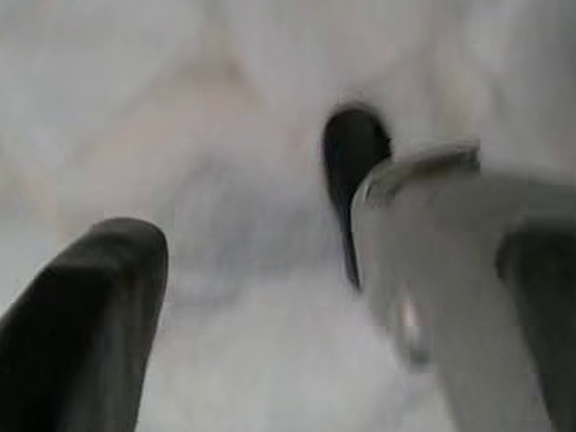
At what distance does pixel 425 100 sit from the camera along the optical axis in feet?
1.979

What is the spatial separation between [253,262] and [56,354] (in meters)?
0.557

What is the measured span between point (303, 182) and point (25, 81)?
302mm

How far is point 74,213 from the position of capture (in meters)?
0.617

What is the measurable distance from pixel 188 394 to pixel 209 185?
0.223 meters

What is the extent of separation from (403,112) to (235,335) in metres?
0.290

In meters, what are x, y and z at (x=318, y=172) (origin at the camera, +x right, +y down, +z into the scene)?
(0.031, -0.045, 0.610)

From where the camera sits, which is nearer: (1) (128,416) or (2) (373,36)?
(1) (128,416)

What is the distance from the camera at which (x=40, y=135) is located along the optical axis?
61.0cm

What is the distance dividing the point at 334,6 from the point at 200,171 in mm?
215

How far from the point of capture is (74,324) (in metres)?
0.066

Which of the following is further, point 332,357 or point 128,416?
point 332,357

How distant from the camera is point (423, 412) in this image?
63.5cm

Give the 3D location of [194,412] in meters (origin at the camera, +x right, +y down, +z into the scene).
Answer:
(-0.099, 0.209, 0.636)

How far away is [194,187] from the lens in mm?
612

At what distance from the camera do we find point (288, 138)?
23.89 inches

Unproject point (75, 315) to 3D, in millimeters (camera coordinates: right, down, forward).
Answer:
(-24, 11, 68)

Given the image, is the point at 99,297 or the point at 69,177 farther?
the point at 69,177

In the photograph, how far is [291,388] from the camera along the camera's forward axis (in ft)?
2.075

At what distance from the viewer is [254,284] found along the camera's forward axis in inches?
24.44

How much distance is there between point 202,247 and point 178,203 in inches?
2.03
